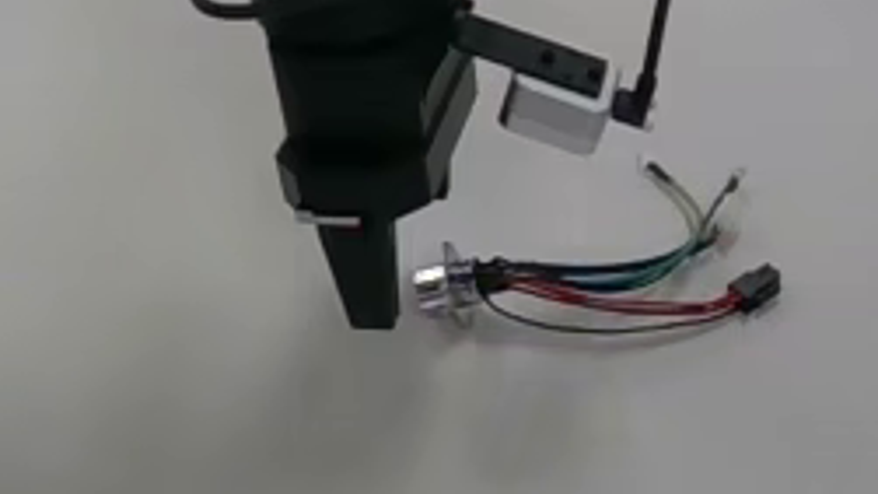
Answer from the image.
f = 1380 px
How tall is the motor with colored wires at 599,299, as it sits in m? 0.027 meters
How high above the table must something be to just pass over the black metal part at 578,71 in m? 0.169 meters
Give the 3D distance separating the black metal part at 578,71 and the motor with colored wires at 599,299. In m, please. 0.157 meters
